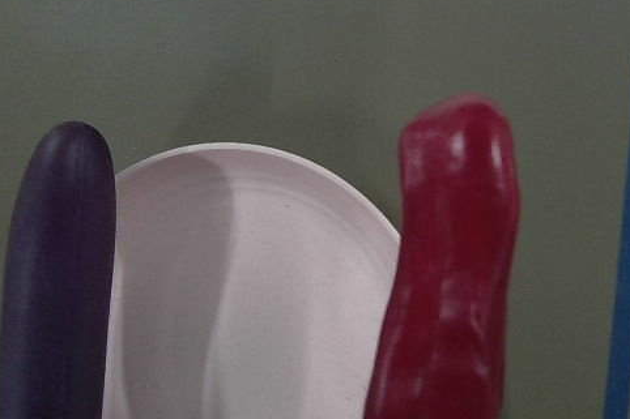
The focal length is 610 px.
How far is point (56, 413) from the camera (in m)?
0.24
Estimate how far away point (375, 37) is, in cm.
29.8
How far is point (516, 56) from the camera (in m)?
0.28
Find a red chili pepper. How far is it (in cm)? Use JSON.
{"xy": [437, 375], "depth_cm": 13.7}
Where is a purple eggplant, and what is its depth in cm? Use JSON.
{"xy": [60, 253], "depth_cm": 23.6}
